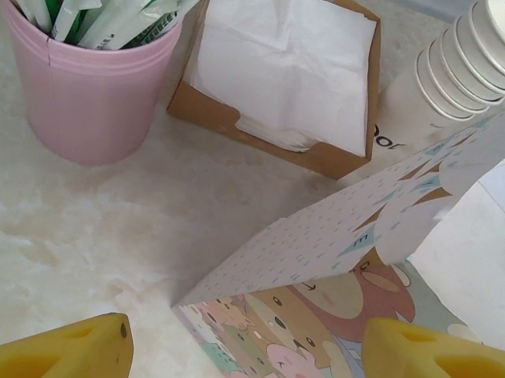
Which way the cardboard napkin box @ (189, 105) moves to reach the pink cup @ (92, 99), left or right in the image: left.
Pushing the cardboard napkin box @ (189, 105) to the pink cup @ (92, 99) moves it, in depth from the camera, closer
